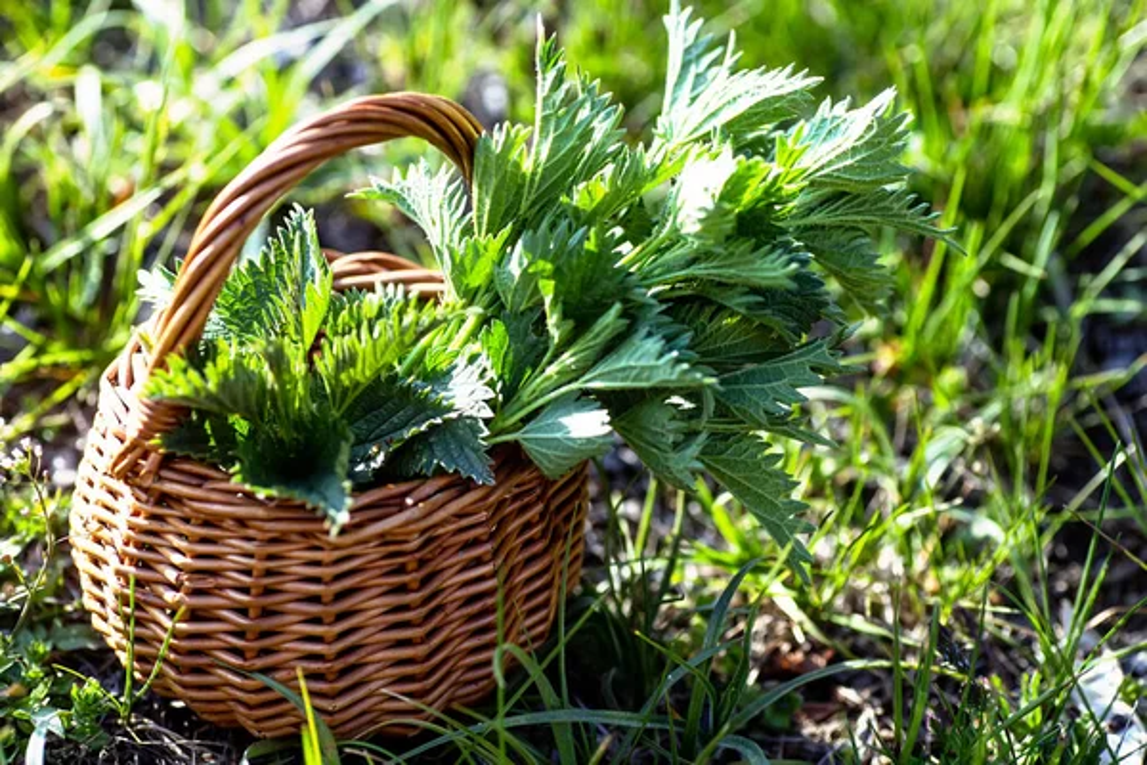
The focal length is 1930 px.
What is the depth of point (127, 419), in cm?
75.5
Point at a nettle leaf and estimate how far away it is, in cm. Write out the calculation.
Pixel: (566, 131)
Endpoints: (555, 39), (557, 201)
Apparent size = sqrt((557 - 555)**2 + (201 - 39)**2) = 162 px
Actual size ~ 6.8 cm
Depth = focal length * actual size / apparent size = 1930 * 6.8 / 162 = 81.0 cm
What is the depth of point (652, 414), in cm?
76.6
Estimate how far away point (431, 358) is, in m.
0.782
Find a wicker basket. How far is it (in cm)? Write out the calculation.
Pixel: (278, 553)
Endpoints: (266, 152), (335, 731)
Apparent size = sqrt((335 - 266)**2 + (731 - 152)**2) = 583 px
Actual size ~ 23.1 cm
Depth = focal length * actual size / apparent size = 1930 * 23.1 / 583 = 76.5 cm
